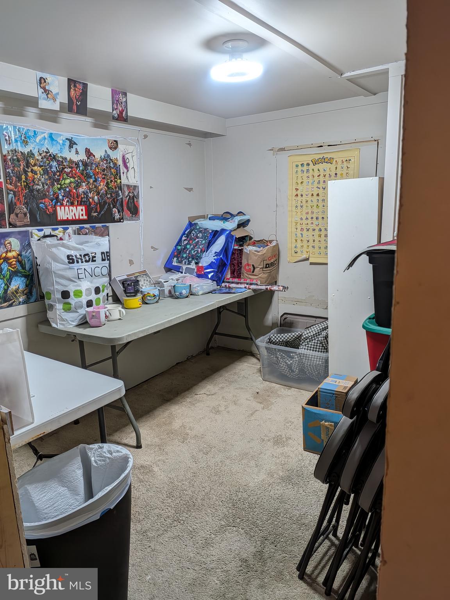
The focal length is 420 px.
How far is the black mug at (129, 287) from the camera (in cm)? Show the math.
Edges: (131, 278), (131, 297)
Real span ≈ 12.8 cm
Span in the image = 297 - 278 = 19 px
Depth = focal length × real span / span in the image = 420 × 12.8 / 19 = 282.9 cm
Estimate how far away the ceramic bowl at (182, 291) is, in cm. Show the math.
Edges: (173, 291), (190, 291)
Real span ≈ 13.3 cm
Span in the image = 190 - 173 = 17 px
Depth = focal length × real span / span in the image = 420 × 13.3 / 17 = 328.6 cm
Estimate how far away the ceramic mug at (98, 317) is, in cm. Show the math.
Edges: (86, 316), (108, 316)
Real span ≈ 13.5 cm
Span in the image = 108 - 86 = 22 px
Depth = focal length × real span / span in the image = 420 × 13.5 / 22 = 257.7 cm
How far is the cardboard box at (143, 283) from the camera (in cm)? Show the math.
Edges: (113, 295), (150, 275)
Real span ≈ 32.1 cm
Span in the image = √((150 - 113)² + (295 - 275)²) = 42 px
Depth = focal length × real span / span in the image = 420 × 32.1 / 42 = 321.0 cm
